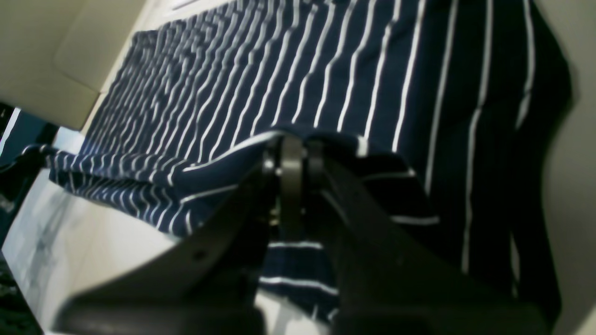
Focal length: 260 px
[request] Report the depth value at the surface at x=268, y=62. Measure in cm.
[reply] 31.4 cm
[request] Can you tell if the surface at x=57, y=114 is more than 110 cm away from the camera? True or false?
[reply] False
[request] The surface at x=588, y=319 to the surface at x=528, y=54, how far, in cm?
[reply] 17.2 cm
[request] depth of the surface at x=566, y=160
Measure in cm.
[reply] 15.8 cm
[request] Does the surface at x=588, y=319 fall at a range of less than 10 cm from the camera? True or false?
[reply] False
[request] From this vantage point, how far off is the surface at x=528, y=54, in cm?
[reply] 18.3 cm
